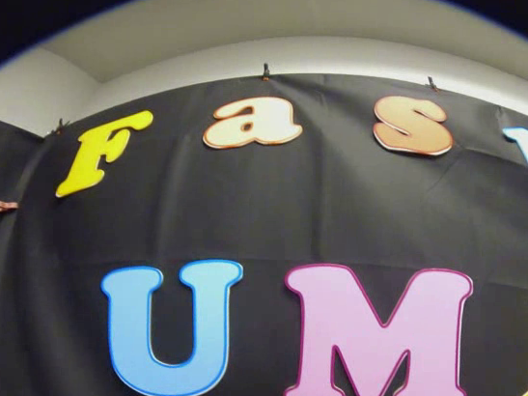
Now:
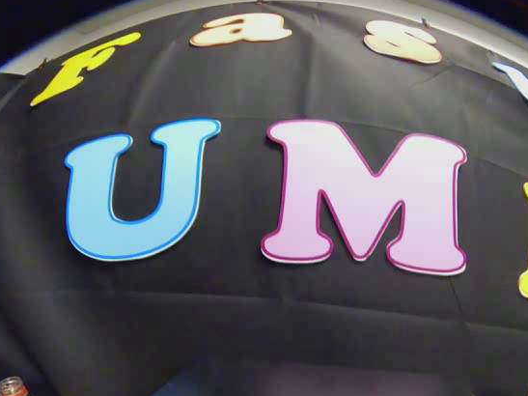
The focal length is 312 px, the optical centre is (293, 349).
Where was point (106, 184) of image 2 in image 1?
[144, 323]
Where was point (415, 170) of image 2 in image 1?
[422, 314]
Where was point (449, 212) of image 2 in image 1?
[452, 353]
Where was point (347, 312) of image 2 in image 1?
out of view
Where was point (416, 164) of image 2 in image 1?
[423, 308]
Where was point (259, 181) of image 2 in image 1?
[280, 328]
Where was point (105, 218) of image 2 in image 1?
[147, 358]
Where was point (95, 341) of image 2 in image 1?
out of view
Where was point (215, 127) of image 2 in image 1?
[238, 271]
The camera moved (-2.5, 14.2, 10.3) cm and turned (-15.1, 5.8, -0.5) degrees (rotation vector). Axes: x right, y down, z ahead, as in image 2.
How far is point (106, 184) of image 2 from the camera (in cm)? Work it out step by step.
Same point in image 1: (144, 323)
Lens distortion: too large to triangulate
Depth ≈ 43.5 cm
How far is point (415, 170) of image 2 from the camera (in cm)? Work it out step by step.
Same point in image 1: (422, 314)
Lens distortion: too large to triangulate
Depth ≈ 43.0 cm
